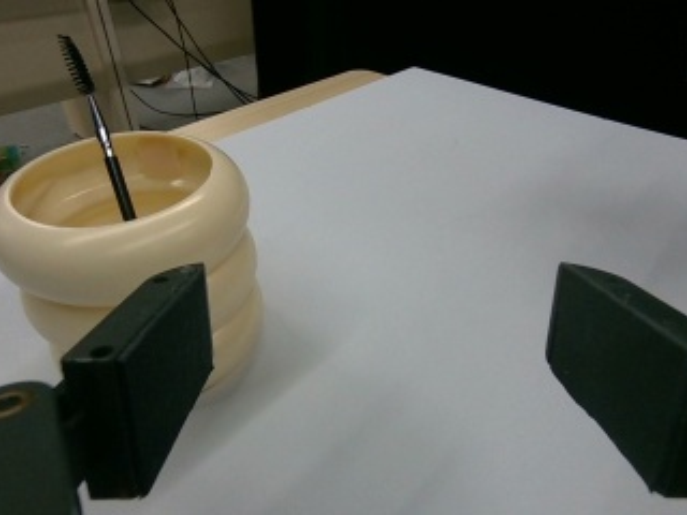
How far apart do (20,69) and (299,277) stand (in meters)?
1.46

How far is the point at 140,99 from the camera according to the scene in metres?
2.22

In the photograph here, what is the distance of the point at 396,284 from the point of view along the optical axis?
0.947ft

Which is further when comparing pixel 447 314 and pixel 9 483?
pixel 447 314

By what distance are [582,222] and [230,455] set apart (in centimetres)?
29.6

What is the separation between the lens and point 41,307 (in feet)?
0.58

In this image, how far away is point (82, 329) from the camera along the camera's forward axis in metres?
0.18

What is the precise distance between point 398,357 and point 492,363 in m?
0.05

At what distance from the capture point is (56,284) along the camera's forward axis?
165mm

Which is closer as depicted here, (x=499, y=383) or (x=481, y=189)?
(x=499, y=383)

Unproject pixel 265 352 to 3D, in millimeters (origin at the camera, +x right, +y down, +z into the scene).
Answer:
(-41, 50, 244)

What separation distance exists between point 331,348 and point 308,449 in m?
0.06

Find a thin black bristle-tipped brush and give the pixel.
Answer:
(97, 123)

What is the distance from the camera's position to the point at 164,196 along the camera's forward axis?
0.25 m

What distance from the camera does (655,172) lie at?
41.2cm

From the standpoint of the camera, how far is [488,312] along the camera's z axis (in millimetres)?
272

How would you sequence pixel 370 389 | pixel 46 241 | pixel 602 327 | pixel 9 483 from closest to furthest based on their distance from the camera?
pixel 9 483 < pixel 602 327 < pixel 46 241 < pixel 370 389

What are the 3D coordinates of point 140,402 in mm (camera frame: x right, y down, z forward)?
(-30, 22, 69)
